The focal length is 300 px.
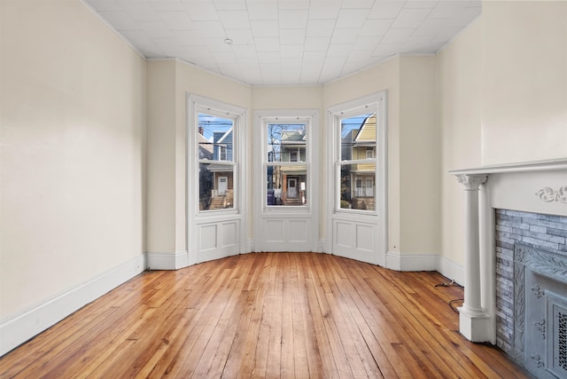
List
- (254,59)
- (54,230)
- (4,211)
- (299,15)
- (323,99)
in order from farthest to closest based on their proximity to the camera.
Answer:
1. (323,99)
2. (254,59)
3. (299,15)
4. (54,230)
5. (4,211)

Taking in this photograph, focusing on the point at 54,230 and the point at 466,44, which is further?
the point at 466,44

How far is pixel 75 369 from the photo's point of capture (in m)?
1.87

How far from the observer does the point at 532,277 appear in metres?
1.85

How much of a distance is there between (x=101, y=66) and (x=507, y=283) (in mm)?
4142

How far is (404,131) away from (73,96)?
3.76 meters

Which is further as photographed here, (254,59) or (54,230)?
(254,59)

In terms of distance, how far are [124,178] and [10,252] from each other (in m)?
1.59

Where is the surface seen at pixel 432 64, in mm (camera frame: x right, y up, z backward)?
(1985, 1661, -3951)

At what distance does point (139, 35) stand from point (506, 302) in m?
4.37

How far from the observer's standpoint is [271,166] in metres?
5.17

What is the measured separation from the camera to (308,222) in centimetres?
511

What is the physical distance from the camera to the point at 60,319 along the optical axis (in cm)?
254

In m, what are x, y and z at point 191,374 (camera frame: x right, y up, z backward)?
(-0.56, -1.12, -1.81)

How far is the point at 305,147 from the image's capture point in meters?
5.16

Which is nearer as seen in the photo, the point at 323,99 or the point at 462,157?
the point at 462,157

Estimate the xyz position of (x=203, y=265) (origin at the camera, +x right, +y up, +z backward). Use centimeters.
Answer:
(-115, -109, -426)

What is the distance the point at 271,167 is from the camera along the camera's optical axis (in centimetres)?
518

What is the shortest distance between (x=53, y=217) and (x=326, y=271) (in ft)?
9.97

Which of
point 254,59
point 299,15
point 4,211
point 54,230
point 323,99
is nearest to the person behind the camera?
point 4,211

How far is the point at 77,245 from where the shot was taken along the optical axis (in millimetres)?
2760

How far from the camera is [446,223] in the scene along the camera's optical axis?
12.3ft

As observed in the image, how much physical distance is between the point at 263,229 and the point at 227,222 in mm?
683
